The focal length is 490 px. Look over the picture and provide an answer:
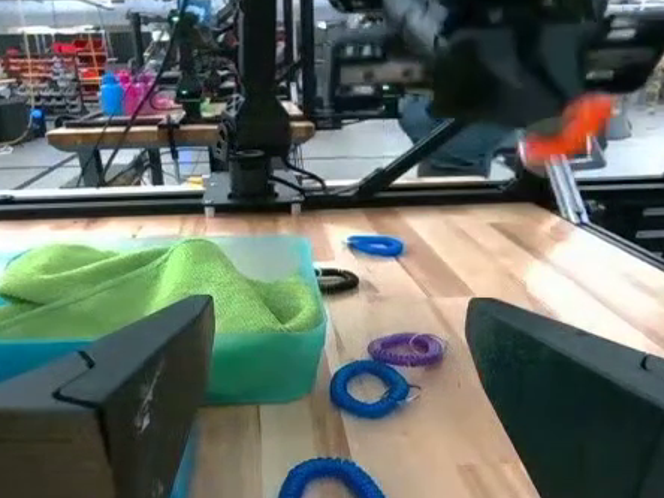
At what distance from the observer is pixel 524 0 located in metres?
0.258

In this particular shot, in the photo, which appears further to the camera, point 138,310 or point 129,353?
point 138,310

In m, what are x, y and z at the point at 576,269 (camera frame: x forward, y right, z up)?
(0.515, 0.248, -0.021)

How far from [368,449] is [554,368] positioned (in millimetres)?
223

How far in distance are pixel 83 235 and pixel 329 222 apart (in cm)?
31.4

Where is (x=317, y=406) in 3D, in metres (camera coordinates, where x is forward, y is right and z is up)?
(0.310, -0.010, -0.101)

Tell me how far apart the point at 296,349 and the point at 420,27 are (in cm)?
19.4

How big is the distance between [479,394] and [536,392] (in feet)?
0.864

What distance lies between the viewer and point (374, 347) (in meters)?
0.364

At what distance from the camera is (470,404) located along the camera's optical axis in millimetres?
320

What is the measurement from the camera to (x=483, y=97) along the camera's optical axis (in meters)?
0.268

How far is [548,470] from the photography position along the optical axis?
0.270 ft

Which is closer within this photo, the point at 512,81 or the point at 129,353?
the point at 129,353

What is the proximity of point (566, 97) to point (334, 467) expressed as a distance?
0.224 m

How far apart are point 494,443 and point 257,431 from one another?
0.454ft

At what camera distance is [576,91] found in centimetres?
25.5

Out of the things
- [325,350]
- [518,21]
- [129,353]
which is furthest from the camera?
[325,350]

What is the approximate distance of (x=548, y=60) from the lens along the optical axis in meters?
0.247

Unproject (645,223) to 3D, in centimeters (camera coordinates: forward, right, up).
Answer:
(87.1, 53.3, 4.3)

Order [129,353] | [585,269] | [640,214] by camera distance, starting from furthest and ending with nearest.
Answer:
[640,214] → [585,269] → [129,353]

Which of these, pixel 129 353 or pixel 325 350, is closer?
pixel 129 353

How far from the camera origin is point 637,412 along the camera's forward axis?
0.063 meters

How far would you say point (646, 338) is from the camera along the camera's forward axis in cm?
39.7
